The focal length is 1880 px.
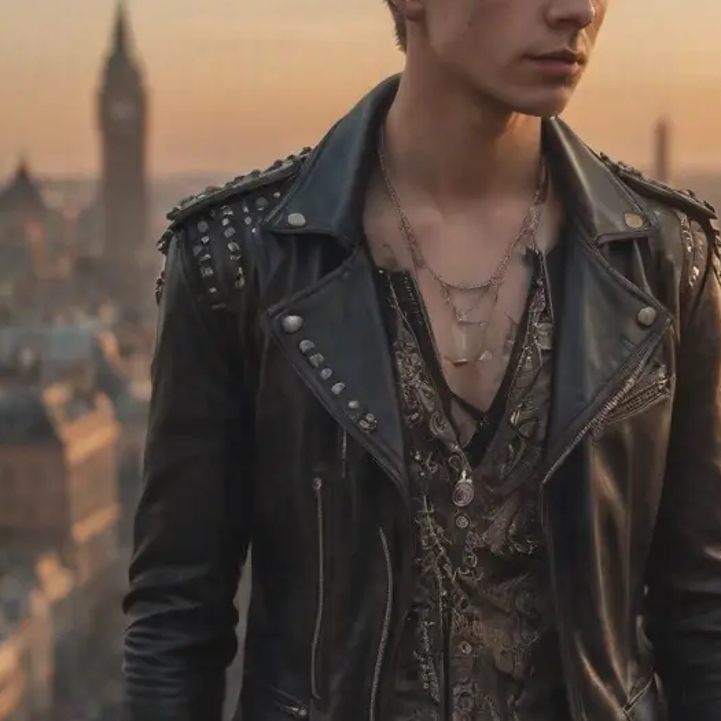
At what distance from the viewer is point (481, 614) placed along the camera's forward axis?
165 cm

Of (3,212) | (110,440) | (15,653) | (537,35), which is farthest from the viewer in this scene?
(3,212)

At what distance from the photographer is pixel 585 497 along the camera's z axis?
1625 mm

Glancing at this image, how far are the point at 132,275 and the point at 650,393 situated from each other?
76.3 metres

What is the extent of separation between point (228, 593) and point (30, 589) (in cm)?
3271

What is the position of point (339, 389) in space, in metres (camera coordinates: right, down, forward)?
(-0.02, 0.02, 1.61)

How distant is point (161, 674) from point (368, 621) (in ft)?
0.65

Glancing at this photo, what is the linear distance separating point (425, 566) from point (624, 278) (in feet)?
1.04

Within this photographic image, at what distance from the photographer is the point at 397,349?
1.66m

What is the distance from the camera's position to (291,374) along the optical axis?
1.64m

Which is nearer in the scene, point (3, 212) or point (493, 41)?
point (493, 41)

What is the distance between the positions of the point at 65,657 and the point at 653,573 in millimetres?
33987

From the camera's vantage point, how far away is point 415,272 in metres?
1.69

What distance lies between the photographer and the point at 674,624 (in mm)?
1762

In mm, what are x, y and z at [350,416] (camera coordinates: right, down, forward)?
(-8, 48, 1602)

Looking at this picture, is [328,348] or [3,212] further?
[3,212]

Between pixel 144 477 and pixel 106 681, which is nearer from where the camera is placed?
pixel 144 477

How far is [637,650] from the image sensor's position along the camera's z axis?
5.67 feet

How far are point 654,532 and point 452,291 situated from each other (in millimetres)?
309

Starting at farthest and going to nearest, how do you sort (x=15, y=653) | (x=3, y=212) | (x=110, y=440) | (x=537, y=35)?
(x=3, y=212)
(x=110, y=440)
(x=15, y=653)
(x=537, y=35)

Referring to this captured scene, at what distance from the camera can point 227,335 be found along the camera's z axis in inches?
66.2

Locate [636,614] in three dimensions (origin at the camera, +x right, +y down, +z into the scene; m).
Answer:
(0.26, 0.23, 1.73)

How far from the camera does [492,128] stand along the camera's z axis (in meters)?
1.69
